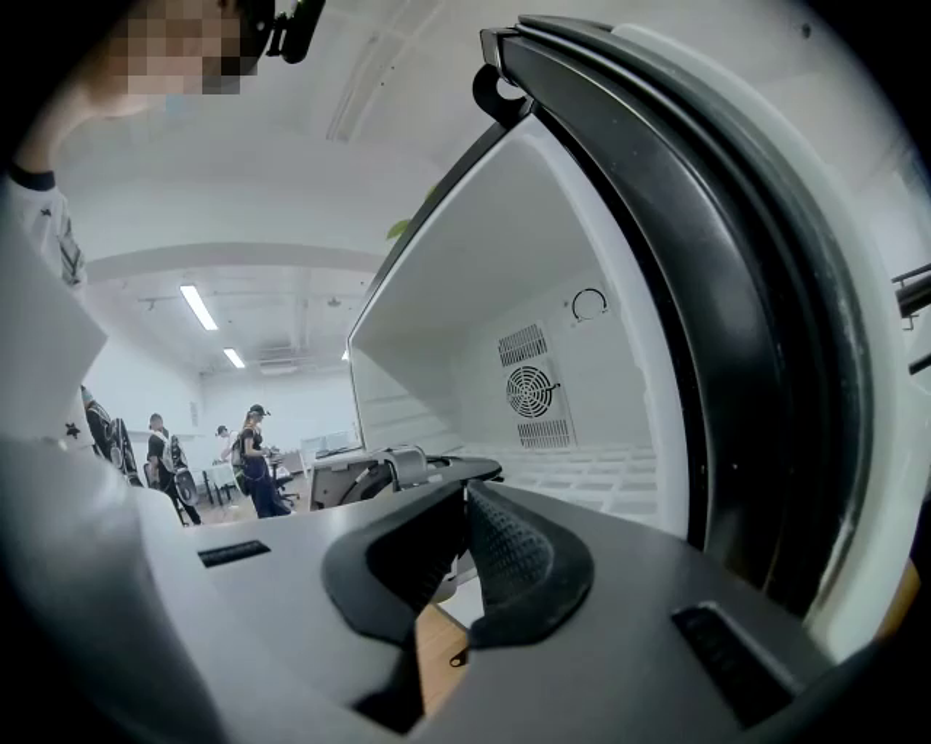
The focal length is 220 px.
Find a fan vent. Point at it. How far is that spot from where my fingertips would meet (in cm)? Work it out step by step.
Where the fingertips would meet: at (451, 474), depth ~ 10.7 cm
Fan vent: at (531, 388), depth ~ 32.0 cm
Ahead = object depth - fingertip depth = 32.0 - 10.7 = 21.3 cm
Right of the fingertips ~ 10.7 cm
Down from the fingertips ~ -2.7 cm
Distance = sqrt(ahead**2 + right**2 + down**2) = sqrt(21.3**2 + 10.7**2 + (-2.7)**2) = 24.0 cm
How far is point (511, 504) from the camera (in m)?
0.08
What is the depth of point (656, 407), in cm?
6.6
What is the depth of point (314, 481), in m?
0.17
